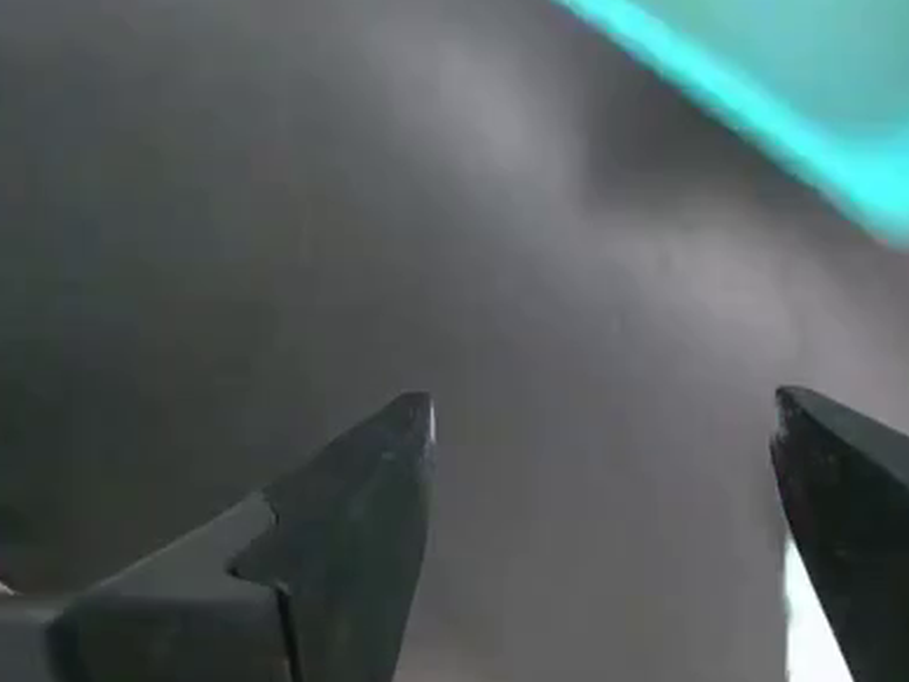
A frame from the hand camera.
Tell me the sideways offset of the teal bin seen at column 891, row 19 relative to the end effector.
A) right: 9.5 cm
B) left: 9.5 cm
A
Report the teal bin's offset above or below the gripper's aim line in the gripper's own frame.
A) down: 5.5 cm
B) up: 5.5 cm
B
What is the depth gap between the gripper fingertips and the teal bin, along the approach direction only?
A) 5.0 cm
B) 27.2 cm
C) 15.4 cm
D) 8.8 cm
C
